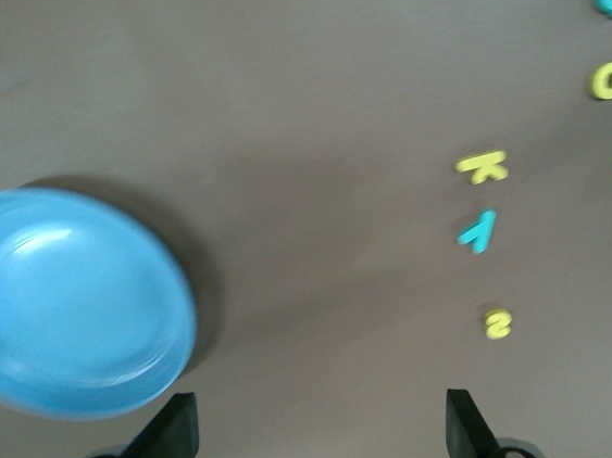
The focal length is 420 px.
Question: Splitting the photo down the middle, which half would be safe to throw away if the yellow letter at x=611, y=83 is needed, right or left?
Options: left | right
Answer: left

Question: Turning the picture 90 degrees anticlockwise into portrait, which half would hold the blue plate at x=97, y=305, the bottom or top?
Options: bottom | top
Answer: bottom

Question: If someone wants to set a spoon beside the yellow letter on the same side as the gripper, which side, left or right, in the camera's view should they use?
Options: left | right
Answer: left

